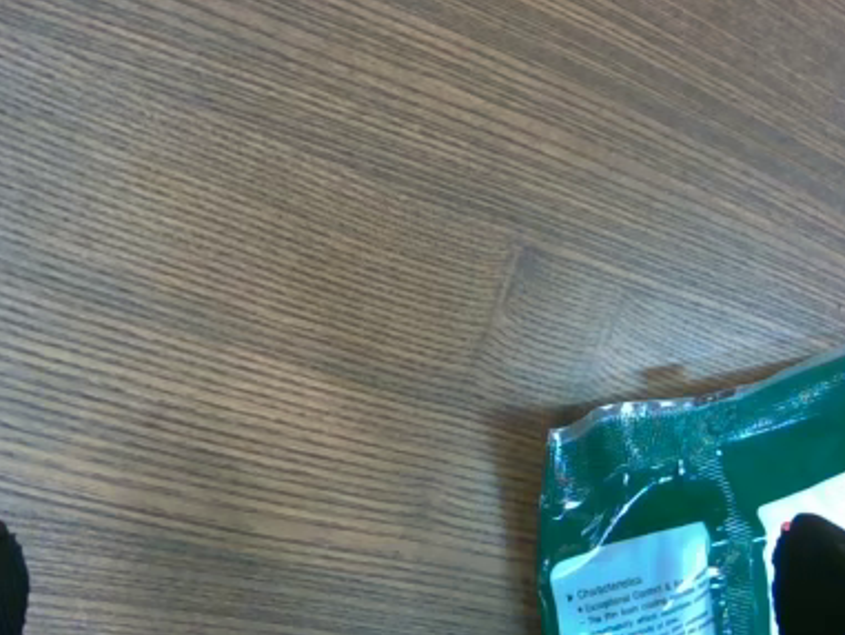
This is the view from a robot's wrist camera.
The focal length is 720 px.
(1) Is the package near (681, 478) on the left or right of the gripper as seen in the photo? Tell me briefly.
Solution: right
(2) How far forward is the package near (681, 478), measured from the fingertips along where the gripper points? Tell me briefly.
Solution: 10.0 cm.
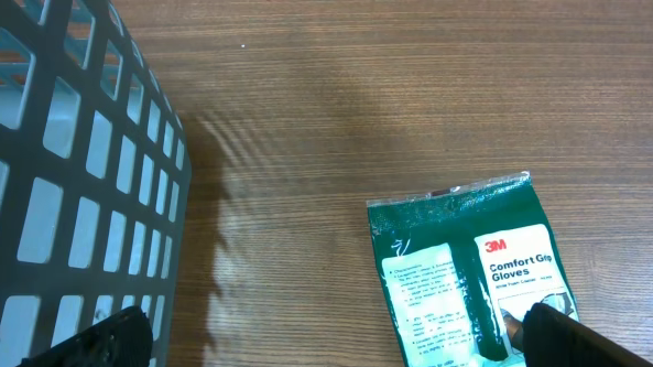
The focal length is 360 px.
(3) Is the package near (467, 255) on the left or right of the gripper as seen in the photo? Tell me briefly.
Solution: right
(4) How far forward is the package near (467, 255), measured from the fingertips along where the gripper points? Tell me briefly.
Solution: 14.6 cm.
